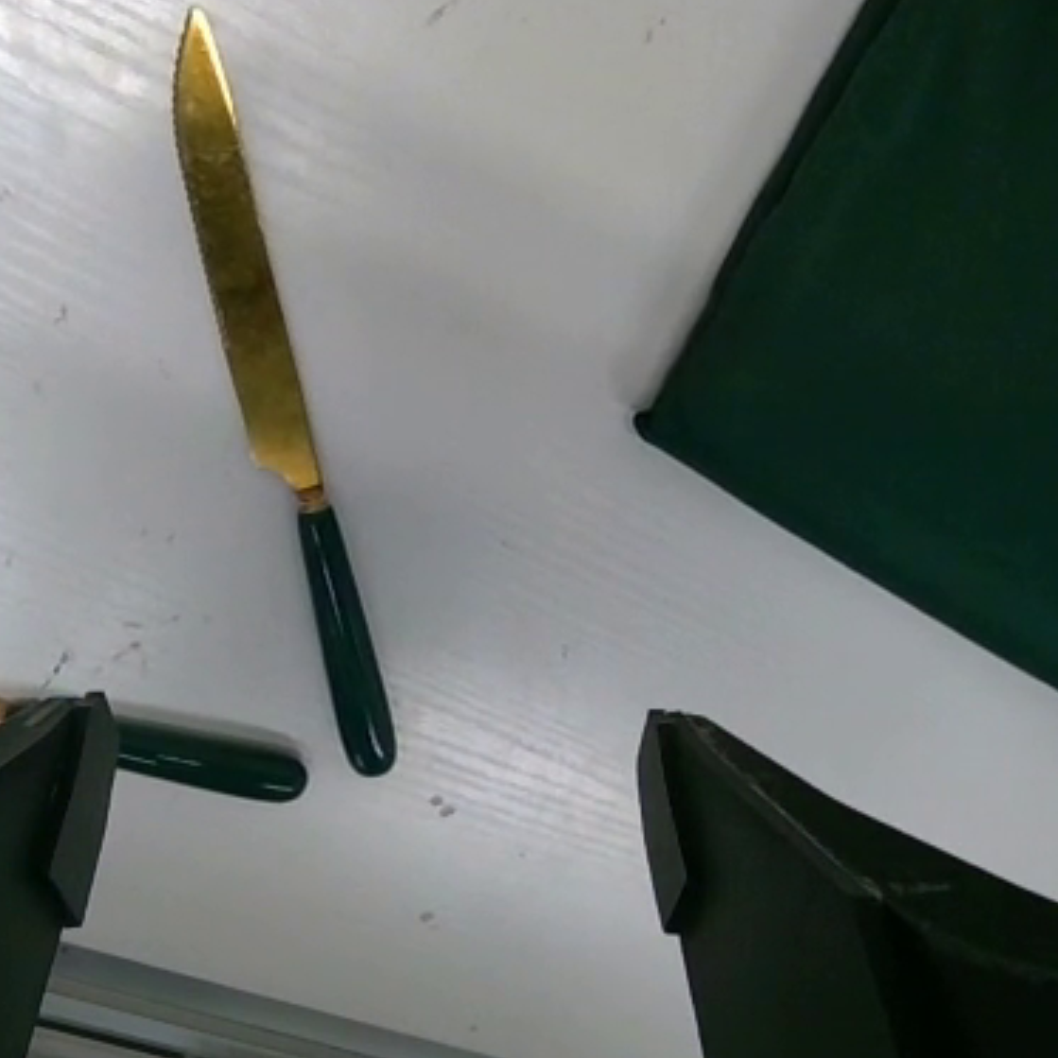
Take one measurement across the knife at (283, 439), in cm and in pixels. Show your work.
Actual span ≈ 19.0 cm
Endpoints: (181, 45), (371, 775)
Span in pixels = √((371 - 181)² + (775 - 45)²) = 754 px
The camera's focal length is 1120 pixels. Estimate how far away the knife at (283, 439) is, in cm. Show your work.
Depth = focal length · actual span / span in pixels = 1120 · 19.0 / 754 = 28.2 cm
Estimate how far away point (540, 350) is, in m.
0.28
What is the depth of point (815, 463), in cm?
30.0
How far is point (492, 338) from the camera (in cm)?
28.2
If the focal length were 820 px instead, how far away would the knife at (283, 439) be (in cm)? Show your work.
Depth = focal length · actual span / span in pixels = 820 · 19.0 / 754 = 20.7 cm
